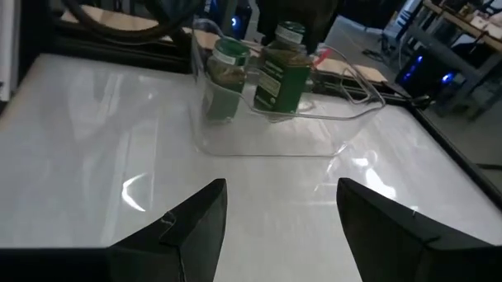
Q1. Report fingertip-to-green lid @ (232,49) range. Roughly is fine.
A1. 251 mm.

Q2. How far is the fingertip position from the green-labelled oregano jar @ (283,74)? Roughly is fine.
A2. 206 mm.

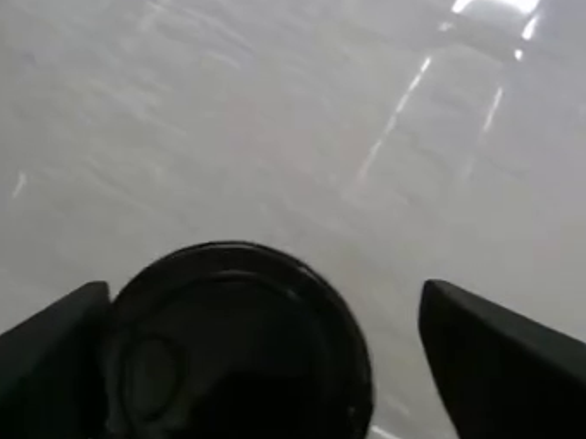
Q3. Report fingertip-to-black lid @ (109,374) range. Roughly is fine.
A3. 37 mm.

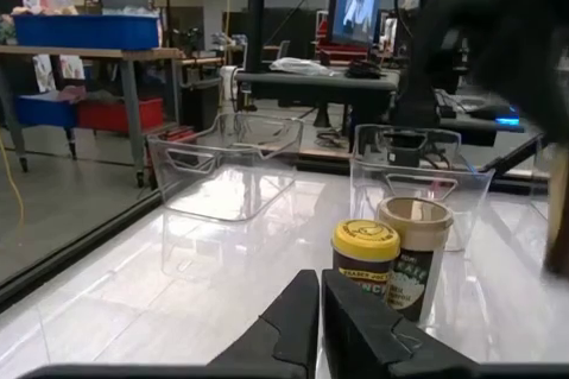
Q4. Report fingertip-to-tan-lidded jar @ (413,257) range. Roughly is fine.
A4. 218 mm.

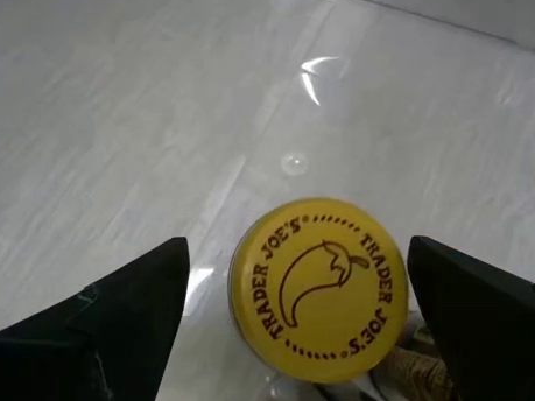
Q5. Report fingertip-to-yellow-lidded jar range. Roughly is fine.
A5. 12 mm.

